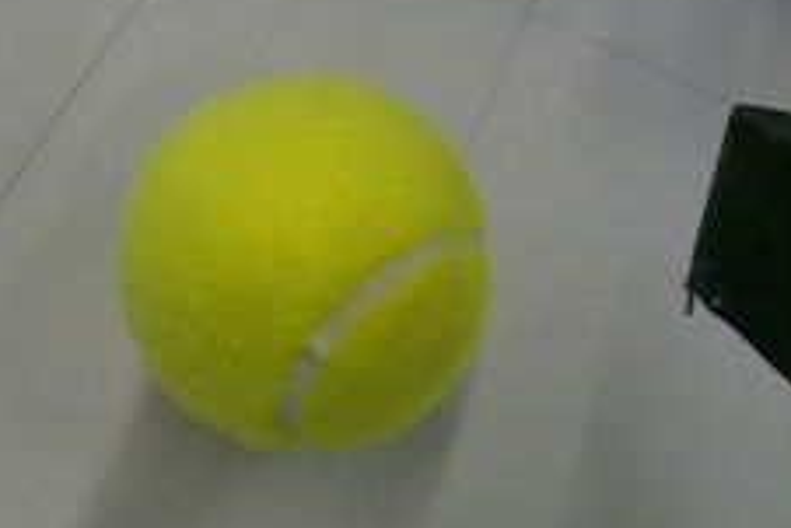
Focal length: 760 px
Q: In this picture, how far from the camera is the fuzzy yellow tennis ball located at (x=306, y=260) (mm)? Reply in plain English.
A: Relative to the camera, the fuzzy yellow tennis ball located at (x=306, y=260) sits at a depth of 109 mm.
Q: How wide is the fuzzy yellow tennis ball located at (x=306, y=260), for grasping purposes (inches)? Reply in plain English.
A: The fuzzy yellow tennis ball located at (x=306, y=260) has a width of 2.3 in.
